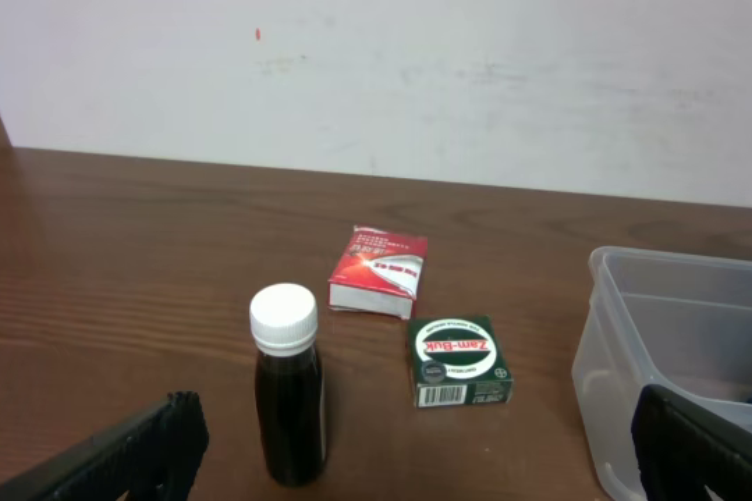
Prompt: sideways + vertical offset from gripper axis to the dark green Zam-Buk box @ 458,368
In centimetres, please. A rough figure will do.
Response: You'd move 3 cm to the right and 13 cm down.

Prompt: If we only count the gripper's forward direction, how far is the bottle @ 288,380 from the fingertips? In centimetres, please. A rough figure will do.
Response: Close to 9 cm.

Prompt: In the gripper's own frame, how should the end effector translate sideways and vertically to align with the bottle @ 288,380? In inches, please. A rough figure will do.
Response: The sideways and vertical offset from the gripper's axis to the bottle @ 288,380 is 2 in to the left and 3 in down.

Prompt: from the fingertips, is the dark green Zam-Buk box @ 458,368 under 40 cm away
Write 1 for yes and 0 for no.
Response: 1

